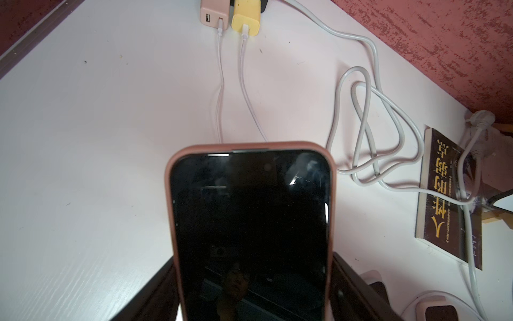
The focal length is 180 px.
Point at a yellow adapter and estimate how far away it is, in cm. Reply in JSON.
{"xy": [246, 19], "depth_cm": 26.9}
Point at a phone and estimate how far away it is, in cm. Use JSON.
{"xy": [250, 196], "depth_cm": 7.7}
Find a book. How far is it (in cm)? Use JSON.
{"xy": [440, 223], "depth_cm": 31.3}
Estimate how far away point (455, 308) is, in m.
0.302
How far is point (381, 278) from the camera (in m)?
0.273
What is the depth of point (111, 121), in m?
0.212
